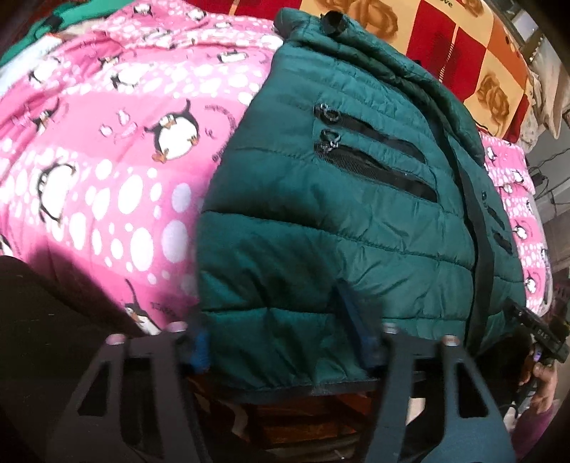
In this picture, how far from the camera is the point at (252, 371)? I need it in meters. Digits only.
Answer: 0.088
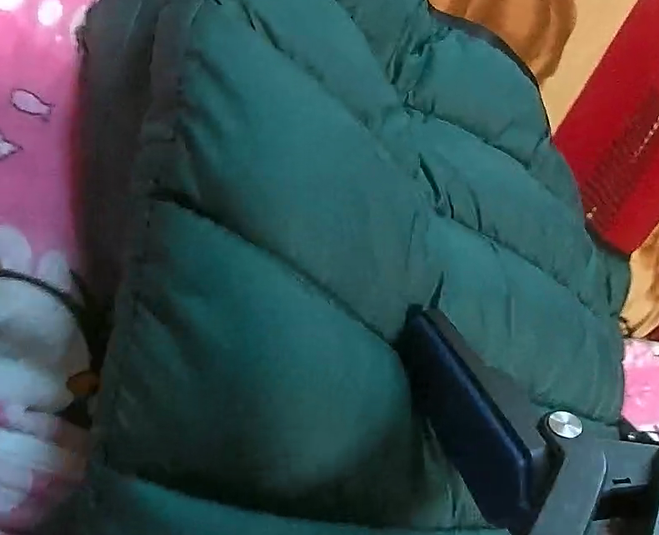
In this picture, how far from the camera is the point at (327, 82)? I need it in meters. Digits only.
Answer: 0.109
